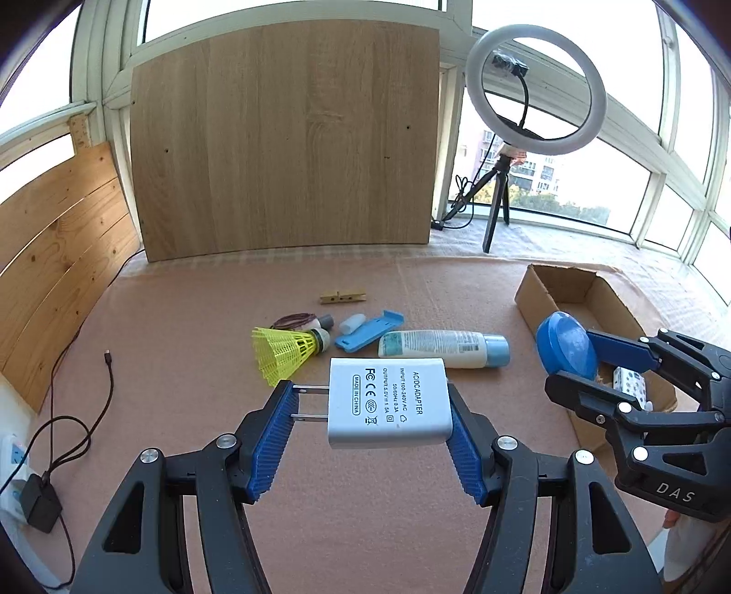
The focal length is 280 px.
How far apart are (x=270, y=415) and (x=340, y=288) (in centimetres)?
30.4

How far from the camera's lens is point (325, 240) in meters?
0.468

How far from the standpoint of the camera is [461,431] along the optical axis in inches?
3.32

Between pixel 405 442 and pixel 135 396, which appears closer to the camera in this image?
pixel 405 442

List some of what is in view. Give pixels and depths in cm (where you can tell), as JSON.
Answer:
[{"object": "open cardboard box", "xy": [548, 288]}, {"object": "yellow shuttlecock", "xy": [286, 350], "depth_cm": 24.8}, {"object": "black cable", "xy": [78, 421]}, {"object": "wooden board", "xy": [283, 137], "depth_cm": 36.5}, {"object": "white power adapter", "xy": [387, 408], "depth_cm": 9.5}, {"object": "tripod", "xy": [500, 187], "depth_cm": 45.7}]

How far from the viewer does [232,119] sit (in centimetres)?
33.1

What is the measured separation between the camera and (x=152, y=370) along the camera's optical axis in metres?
0.260

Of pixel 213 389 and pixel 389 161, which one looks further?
pixel 389 161

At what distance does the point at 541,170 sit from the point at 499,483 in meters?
0.787

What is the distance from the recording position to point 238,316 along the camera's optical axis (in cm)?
33.6

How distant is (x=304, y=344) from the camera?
272 mm

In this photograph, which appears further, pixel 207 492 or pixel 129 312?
pixel 129 312

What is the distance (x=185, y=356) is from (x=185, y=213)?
27.6 cm

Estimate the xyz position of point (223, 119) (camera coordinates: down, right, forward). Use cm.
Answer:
(-30.9, -23.1, 32.7)

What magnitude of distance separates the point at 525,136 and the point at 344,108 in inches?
12.85

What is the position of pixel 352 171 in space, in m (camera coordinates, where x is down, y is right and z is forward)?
(-0.226, -0.023, 0.409)

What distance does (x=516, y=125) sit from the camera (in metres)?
0.379

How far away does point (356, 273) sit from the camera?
411 millimetres
